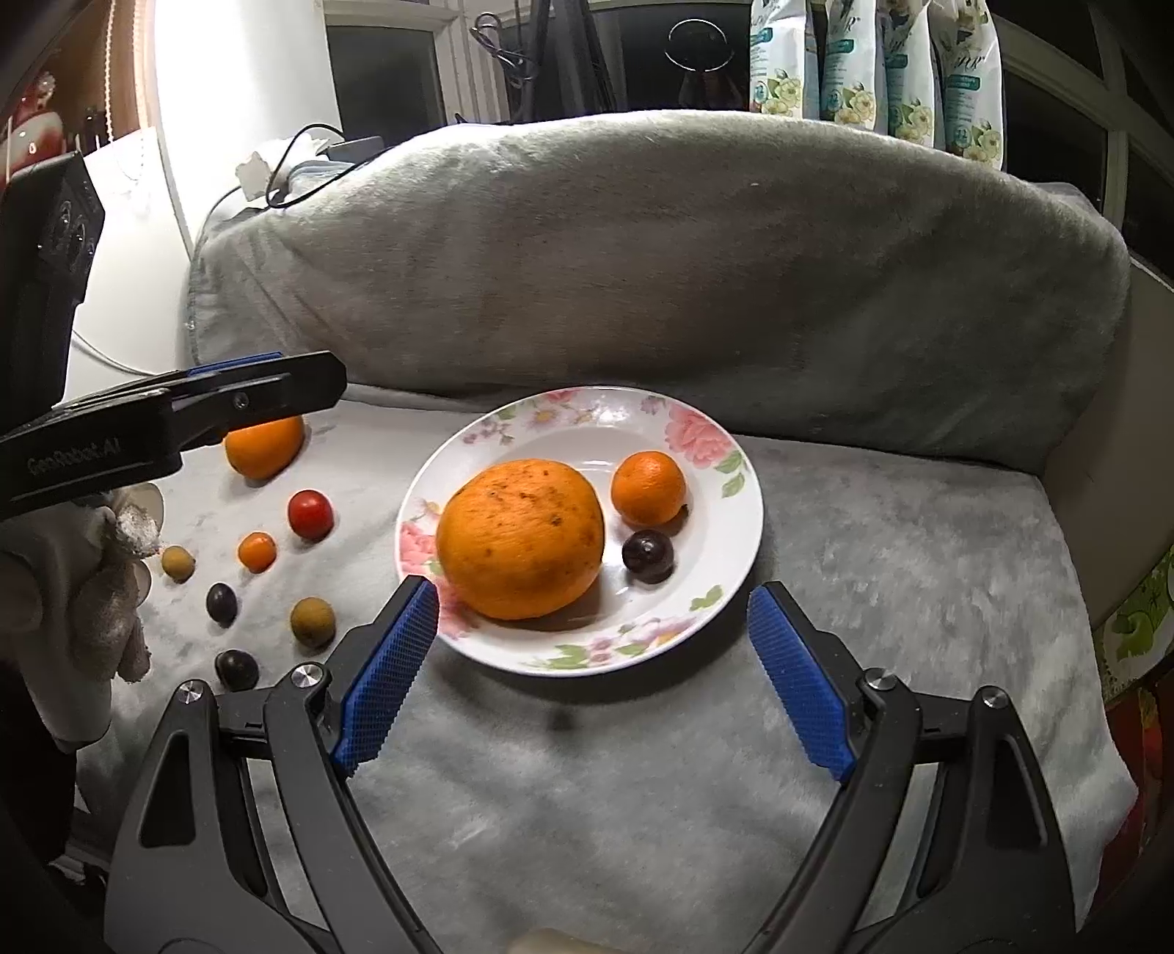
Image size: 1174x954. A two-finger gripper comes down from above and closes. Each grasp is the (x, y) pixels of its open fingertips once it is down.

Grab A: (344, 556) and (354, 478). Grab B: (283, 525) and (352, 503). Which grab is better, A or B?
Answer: B

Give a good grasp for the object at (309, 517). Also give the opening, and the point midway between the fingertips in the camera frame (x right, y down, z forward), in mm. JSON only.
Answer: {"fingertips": [[306, 562], [324, 489]], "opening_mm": 65, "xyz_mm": [-177, 38, 251]}

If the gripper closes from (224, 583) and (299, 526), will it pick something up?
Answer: No

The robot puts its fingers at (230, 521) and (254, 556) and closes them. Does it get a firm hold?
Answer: No

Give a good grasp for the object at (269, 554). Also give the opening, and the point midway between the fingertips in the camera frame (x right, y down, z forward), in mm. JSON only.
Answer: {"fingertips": [[241, 583], [282, 529]], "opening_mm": 50, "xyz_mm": [-216, 61, 236]}

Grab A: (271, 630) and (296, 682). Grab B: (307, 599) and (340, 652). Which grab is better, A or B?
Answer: B

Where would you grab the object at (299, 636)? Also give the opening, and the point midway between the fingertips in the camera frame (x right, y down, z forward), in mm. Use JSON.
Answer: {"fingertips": [[319, 583], [340, 666]], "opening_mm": 59, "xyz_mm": [-137, 83, 197]}

